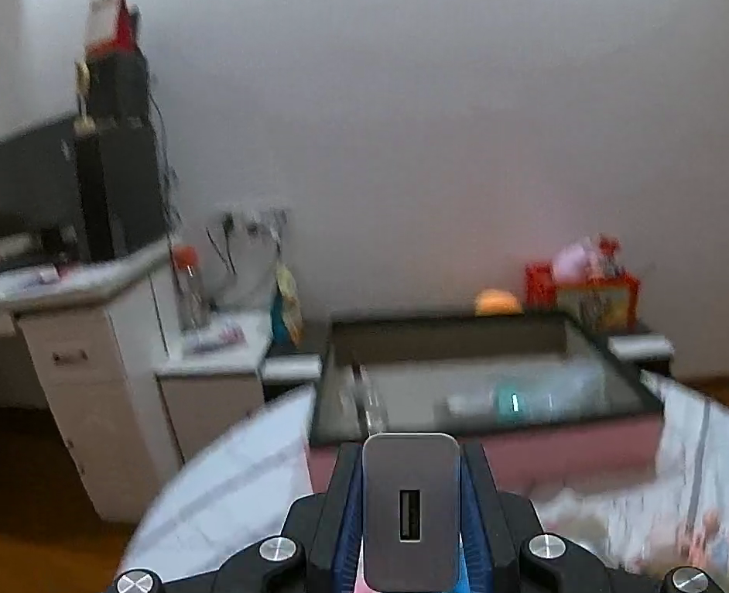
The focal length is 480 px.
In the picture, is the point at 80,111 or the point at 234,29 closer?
the point at 80,111

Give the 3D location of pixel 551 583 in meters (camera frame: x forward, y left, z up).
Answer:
(0.062, -0.029, -0.046)

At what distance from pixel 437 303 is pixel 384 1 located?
3.176 feet

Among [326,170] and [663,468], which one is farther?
[326,170]

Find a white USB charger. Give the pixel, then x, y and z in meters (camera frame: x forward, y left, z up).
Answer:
(410, 521), at (0.102, -0.010, -0.052)

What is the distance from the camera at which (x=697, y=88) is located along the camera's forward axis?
1.254 m

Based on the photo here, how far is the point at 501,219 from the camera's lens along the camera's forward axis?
4.684 feet

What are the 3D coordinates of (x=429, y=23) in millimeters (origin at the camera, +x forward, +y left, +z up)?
(1247, -174, 817)

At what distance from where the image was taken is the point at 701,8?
1.155 metres

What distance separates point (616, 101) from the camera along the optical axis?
4.248ft

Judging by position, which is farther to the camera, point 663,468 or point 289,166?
point 289,166

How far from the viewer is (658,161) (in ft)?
4.419

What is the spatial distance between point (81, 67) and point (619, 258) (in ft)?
5.761

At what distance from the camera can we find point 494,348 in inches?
20.60

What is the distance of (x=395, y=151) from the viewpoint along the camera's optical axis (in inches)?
54.04

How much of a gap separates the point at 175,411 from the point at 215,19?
1.165 m

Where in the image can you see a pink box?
(480, 382)

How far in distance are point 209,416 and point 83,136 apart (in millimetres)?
822

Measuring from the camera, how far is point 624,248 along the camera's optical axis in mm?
1443
